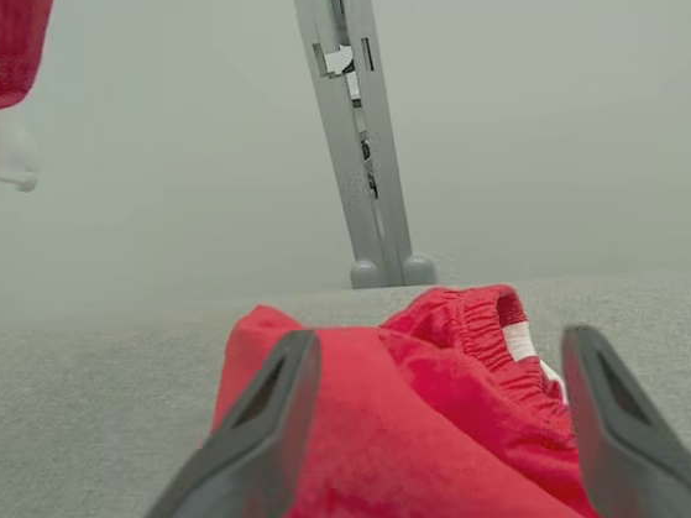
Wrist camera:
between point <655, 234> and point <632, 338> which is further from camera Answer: Point <655, 234>
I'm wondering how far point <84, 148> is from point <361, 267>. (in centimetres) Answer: 37.3 cm
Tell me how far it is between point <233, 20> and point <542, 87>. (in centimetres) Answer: 33.9 cm
